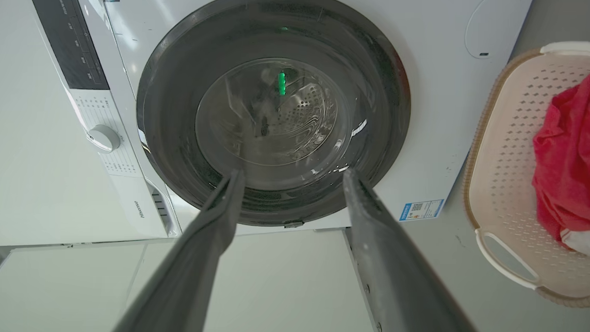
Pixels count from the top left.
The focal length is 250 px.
the basket near (502, 149) z distance from camera	449 mm
pixel (270, 248) depth value	1566 mm
nearer of pixel (277, 122) and pixel (340, 218)	pixel (277, 122)
lens-to-pixel (331, 214) distance	635 mm
3D dist pixel (270, 248) to the basket near (502, 149)	1343 mm
point-to-point distance pixel (337, 313)–pixel (487, 56)	1251 mm
